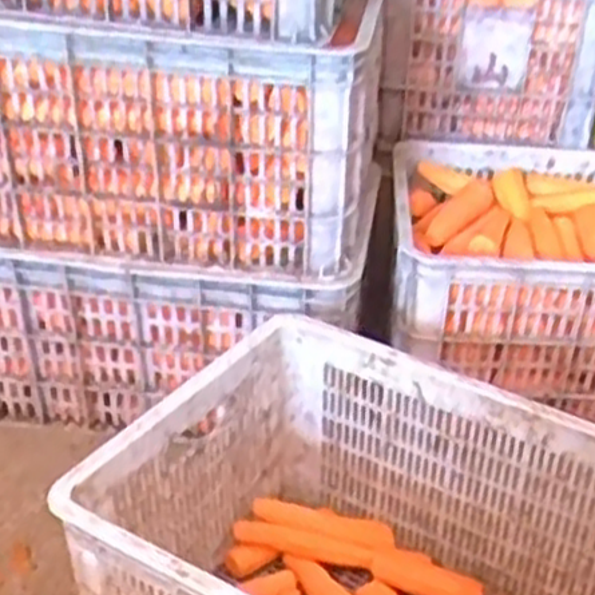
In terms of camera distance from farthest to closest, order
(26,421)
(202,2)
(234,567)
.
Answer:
(26,421) > (234,567) > (202,2)

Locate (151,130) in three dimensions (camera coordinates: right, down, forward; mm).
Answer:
(-152, -175, 1031)

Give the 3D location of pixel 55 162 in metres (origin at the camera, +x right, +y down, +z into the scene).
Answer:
(-0.261, -0.145, 1.070)

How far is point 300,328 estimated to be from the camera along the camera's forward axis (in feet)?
3.333

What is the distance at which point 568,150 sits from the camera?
1.396m

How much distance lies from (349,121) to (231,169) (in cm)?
14.0

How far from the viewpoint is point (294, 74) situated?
0.958 m

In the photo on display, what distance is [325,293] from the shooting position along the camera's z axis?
1.103 meters

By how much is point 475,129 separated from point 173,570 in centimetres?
88.3

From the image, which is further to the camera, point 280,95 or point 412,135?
point 412,135

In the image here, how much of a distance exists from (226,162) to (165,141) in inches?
2.66

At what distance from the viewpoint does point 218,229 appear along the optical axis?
1091 mm

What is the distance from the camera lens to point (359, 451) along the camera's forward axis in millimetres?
1059

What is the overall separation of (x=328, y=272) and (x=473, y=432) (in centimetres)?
26.3

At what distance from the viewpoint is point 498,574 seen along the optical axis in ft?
3.338

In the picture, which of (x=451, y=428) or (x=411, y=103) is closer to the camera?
(x=451, y=428)

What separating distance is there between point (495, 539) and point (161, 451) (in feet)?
1.227

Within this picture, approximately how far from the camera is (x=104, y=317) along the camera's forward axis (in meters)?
1.173

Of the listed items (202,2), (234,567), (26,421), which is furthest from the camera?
(26,421)

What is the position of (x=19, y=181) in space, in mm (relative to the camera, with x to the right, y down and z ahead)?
(-304, -127, 1088)

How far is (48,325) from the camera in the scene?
1192mm

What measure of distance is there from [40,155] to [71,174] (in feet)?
0.120

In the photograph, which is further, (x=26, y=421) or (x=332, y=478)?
(x=26, y=421)
